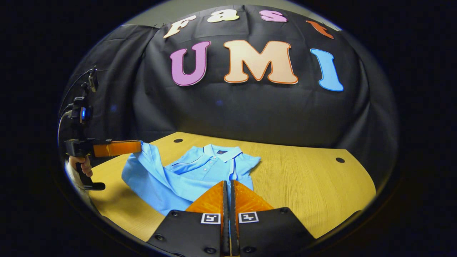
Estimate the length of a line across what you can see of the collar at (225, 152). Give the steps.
Real size ≈ 14.4 cm
Endpoints: (204, 151), (237, 154)
Size in pixels = √((237 − 204)² + (154 − 151)²) = 33 px
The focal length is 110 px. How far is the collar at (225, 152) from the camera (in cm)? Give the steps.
Depth = focal length × real size / size in pixels = 110 × 14.4 / 33 = 48.0 cm
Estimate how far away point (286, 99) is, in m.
0.476
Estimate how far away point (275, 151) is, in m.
0.474
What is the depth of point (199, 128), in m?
0.668
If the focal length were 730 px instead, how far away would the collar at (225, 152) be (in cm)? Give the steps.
Depth = focal length × real size / size in pixels = 730 × 14.4 / 33 = 318.5 cm
